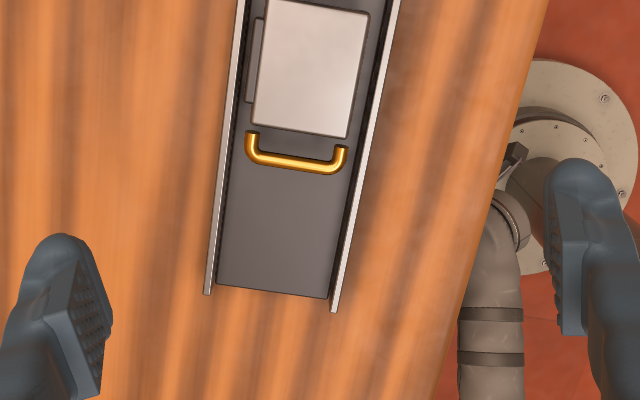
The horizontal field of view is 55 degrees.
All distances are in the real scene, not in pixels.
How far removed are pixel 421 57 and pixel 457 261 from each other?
197 mm

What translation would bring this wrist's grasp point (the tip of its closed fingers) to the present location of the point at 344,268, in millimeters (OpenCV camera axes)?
(23, 49, 377)

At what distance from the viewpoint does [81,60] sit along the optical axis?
1.685 feet

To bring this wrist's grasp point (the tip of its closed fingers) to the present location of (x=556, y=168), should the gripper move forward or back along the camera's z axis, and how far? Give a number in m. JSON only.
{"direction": "back", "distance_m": 0.019}

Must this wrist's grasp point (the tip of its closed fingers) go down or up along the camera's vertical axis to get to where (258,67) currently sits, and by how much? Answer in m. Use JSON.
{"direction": "up", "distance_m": 0.114}

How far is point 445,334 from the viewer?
0.62 metres

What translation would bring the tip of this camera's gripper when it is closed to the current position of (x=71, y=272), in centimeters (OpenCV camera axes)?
(-6.3, 0.6, -2.0)

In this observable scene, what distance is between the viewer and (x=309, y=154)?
53.8 cm

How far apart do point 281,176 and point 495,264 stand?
0.29m

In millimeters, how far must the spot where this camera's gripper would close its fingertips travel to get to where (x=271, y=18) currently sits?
318

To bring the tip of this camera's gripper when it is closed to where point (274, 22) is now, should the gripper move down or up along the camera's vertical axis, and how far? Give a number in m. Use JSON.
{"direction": "up", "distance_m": 0.145}

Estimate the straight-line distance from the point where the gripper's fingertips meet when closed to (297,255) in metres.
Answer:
0.40

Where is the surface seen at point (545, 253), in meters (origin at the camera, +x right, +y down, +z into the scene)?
(0.062, 0.015, 0.169)

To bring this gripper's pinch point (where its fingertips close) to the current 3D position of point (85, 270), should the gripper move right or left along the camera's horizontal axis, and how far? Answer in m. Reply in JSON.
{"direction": "left", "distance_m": 0.063}

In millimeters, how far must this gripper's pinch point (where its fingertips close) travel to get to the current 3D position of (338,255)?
390

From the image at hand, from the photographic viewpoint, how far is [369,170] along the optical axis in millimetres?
552

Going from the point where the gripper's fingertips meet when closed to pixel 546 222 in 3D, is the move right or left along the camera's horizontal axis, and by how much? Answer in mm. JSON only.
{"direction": "right", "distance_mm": 61}

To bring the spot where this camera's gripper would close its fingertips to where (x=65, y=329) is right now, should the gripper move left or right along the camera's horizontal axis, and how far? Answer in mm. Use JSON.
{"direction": "left", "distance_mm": 58}

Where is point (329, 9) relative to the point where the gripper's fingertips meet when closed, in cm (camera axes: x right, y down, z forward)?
(0.8, -15.4, 27.8)

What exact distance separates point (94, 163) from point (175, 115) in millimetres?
87
